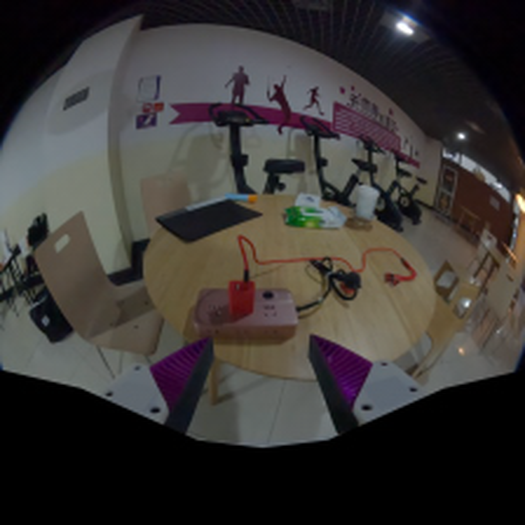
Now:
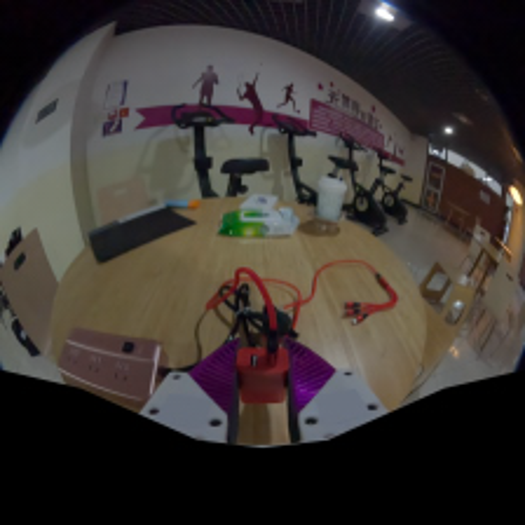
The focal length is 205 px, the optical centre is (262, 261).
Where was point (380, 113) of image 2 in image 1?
[397, 116]
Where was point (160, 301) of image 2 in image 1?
[265, 269]
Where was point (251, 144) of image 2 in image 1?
[280, 143]
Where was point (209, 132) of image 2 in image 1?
[244, 131]
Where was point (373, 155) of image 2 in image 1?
[390, 158]
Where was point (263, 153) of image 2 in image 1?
[290, 152]
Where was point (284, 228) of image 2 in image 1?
[336, 222]
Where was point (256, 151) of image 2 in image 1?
[284, 150]
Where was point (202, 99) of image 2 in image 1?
[235, 99]
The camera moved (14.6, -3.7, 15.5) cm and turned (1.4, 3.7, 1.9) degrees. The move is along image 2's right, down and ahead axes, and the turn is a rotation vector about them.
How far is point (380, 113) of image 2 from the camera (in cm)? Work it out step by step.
In image 1: (397, 116)
Lens distortion: too large to triangulate
Depth: about 305.6 cm
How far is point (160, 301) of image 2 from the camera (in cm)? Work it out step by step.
In image 1: (265, 269)
Lens distortion: too large to triangulate
Depth: about 30.4 cm
